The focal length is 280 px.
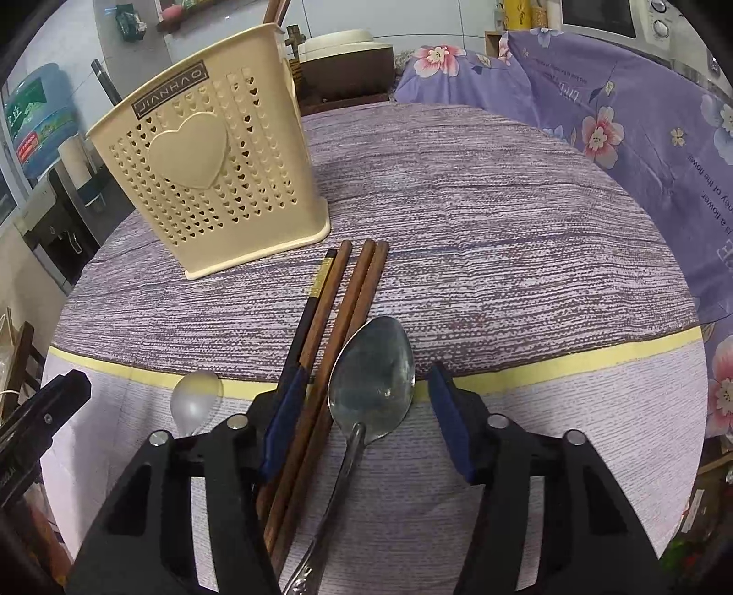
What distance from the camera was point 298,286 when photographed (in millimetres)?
177

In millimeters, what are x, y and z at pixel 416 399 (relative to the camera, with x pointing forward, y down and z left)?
(119, 47, -22)

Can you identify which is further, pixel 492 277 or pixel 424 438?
pixel 492 277

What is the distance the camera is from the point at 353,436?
0.109m

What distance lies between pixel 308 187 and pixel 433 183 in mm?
112

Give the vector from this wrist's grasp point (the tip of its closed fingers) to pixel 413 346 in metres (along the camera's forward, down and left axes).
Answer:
(0.008, -0.011, -0.022)

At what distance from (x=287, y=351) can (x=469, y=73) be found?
723 millimetres

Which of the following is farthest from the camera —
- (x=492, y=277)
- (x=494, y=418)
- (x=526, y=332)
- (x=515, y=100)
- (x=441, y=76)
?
(x=515, y=100)

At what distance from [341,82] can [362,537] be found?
0.753 m

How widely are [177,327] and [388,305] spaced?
0.153m

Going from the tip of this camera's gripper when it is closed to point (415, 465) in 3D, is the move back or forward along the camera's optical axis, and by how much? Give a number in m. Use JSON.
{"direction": "back", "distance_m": 0.029}

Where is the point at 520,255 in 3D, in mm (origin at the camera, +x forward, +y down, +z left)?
(158, -25, -97)

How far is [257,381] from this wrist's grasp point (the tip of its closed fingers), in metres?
0.061

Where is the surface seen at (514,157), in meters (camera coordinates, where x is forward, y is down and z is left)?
(0.244, -0.148, -0.157)

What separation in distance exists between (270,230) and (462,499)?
0.196m

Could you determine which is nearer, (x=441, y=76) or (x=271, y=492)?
(x=271, y=492)

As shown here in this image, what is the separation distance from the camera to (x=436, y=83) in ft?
1.696

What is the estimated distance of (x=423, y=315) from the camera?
147mm

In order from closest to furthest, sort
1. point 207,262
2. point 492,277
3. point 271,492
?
point 271,492 < point 492,277 < point 207,262

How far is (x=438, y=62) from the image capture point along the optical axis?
49.5 centimetres

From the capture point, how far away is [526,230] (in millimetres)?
170

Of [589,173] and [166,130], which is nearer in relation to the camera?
[166,130]

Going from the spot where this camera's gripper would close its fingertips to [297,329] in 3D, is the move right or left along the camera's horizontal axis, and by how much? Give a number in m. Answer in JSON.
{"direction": "left", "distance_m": 0.039}

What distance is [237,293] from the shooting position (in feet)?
0.601

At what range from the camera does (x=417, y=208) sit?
0.207 meters

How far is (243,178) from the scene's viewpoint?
155mm

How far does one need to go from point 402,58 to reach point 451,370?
0.815 m
